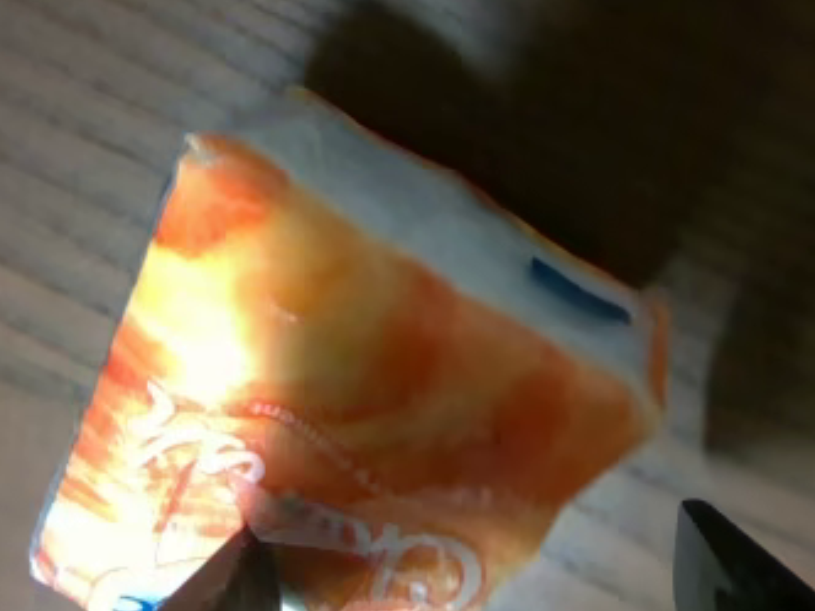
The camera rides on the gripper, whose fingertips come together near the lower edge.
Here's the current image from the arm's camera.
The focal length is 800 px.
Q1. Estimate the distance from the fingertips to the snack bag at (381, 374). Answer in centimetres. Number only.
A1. 3.3

